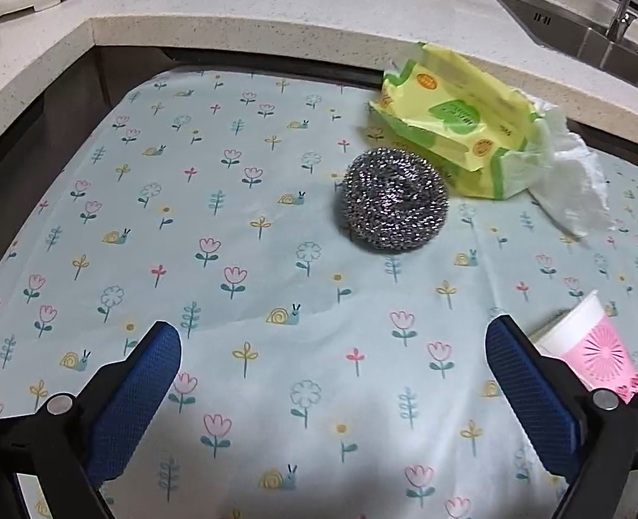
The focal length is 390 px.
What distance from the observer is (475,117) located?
0.302m

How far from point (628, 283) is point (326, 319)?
0.889 feet

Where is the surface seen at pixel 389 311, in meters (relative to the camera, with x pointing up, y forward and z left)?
(-0.033, 0.239, -0.044)

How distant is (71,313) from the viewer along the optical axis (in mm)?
216

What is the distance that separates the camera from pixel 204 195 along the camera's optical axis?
284mm

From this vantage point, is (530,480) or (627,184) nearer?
(530,480)

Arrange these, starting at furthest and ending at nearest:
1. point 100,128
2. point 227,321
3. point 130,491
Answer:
point 100,128
point 227,321
point 130,491

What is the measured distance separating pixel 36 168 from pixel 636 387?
1.775 feet

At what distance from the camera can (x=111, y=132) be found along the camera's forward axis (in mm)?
323

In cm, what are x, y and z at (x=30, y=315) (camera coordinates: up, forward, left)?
(-4.5, 20.9, 19.6)

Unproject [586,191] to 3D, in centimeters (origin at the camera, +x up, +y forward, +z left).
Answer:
(4.7, 25.3, -21.4)

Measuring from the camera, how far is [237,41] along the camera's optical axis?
0.350 m

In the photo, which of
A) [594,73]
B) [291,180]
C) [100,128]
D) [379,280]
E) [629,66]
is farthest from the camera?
[629,66]

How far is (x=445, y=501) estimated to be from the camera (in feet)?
0.563

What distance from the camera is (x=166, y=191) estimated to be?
0.284 metres

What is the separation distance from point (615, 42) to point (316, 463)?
1.034 metres

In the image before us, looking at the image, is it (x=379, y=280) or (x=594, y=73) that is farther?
(x=594, y=73)

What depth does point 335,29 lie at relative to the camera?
331mm

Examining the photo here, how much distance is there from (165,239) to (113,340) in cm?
8.2

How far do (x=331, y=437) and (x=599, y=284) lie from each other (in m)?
0.245

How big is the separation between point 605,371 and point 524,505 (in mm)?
90

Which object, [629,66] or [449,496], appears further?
[629,66]

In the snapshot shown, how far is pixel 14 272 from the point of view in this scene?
225 millimetres
